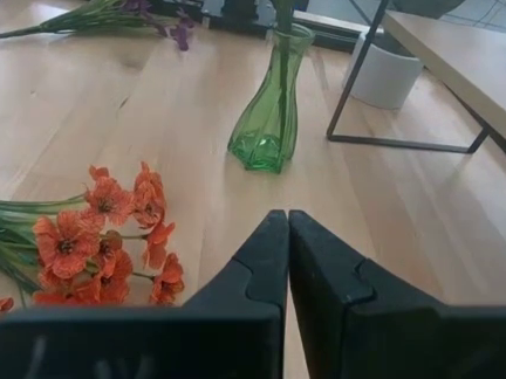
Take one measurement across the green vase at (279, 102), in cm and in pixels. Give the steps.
Actual size: about 13.4 cm
Endpoints: (252, 168), (310, 29)
Apparent size = sqrt((310 - 252)^2 + (168 - 29)^2) = 151 px
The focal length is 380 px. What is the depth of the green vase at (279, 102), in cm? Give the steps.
Depth = focal length * actual size / apparent size = 380 * 13.4 / 151 = 33.7 cm
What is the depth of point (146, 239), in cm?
22.6
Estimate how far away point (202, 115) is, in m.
0.416
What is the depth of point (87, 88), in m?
0.408
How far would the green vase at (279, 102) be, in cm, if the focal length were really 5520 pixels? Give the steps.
Depth = focal length * actual size / apparent size = 5520 * 13.4 / 151 = 489.9 cm
